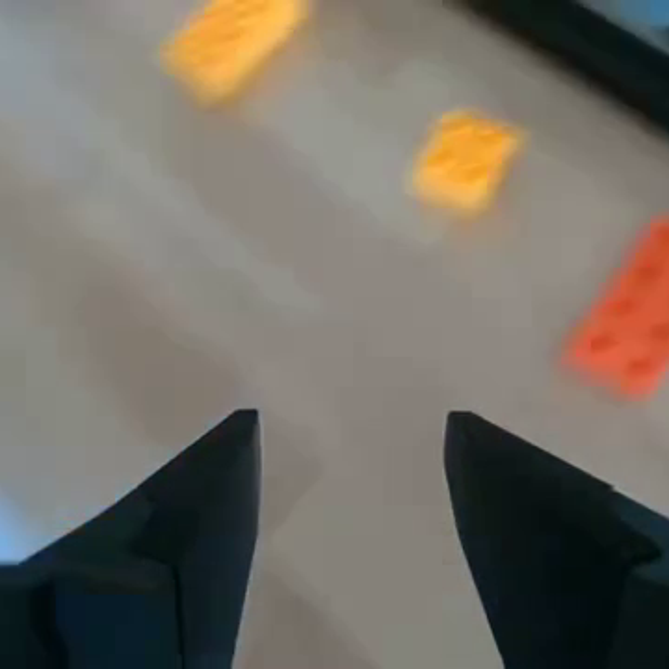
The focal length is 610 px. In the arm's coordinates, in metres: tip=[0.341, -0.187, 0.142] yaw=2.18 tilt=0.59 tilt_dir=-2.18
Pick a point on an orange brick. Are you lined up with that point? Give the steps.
Orange brick: at (472, 145)
Spot straight below the gripper: (402, 443)
Error right in the image ~ 0.034 m
Error up in the image ~ 0.122 m
Image right, in the arm's axes = (cos(yaw), sin(yaw)) = (cos(2.18), sin(2.18)) = (-0.572, 0.820)
Image up, in the arm's axes = (-sin(yaw), cos(yaw)) = (-0.820, -0.572)
Move = error right * image right + error up * image up = 0.034 * (-0.572, 0.820) + 0.122 * (-0.820, -0.572) = (-0.119, -0.042) m
Target = tip + move = (0.341, -0.187) + (-0.119, -0.042) = (0.222, -0.229) m
Distance to move = sqrt((-0.119)**2 + (-0.042)**2) = 0.126 m
Lined up (within 0.02 m)? 0.126 >= 0.02, so no
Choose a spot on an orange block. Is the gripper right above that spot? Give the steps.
Orange block: at (634, 331)
Spot straight below the gripper: (402, 443)
Error right in the image ~ 0.094 m
Error up in the image ~ 0.044 m
Image right, in the arm's axes = (cos(yaw), sin(yaw)) = (cos(2.18), sin(2.18)) = (-0.572, 0.820)
Image up, in the arm's axes = (-sin(yaw), cos(yaw)) = (-0.820, -0.572)
Move = error right * image right + error up * image up = 0.094 * (-0.572, 0.820) + 0.044 * (-0.820, -0.572) = (-0.090, 0.052) m
Target = tip + move = (0.341, -0.187) + (-0.090, 0.052) = (0.251, -0.135) m
Distance to move = sqrt((-0.090)**2 + 0.052**2) = 0.104 m
Lined up (within 0.02 m)? 0.104 >= 0.02, so no
